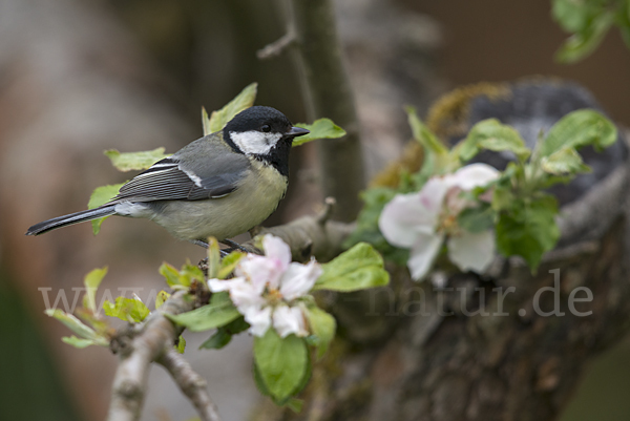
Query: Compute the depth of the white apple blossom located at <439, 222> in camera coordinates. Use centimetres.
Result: 33.1 cm.
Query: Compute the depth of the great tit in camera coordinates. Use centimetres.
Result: 36.5 cm.
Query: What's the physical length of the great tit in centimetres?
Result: 13.9 cm.
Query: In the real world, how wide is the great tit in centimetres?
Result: 5.0 cm.
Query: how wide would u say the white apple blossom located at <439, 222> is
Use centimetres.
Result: 5.1 cm.
